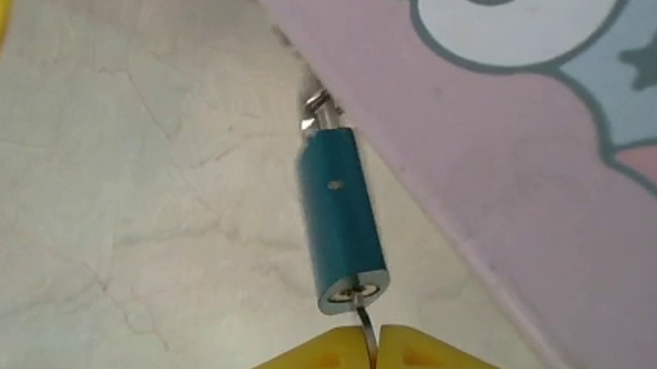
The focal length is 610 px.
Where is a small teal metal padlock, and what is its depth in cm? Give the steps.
Location: (344, 239)
Endpoints: (307, 235), (375, 223)
Apparent span = √((375 - 307)² + (235 - 223)²) = 69 px
Real span ≈ 1.1 cm
Depth = focal length · real span / apparent span = 610 · 1.1 / 69 = 9.7 cm
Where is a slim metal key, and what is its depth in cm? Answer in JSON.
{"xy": [366, 332], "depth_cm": 8.7}
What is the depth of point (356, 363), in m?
0.078
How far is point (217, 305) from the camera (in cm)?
20.7
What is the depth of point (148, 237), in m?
0.242
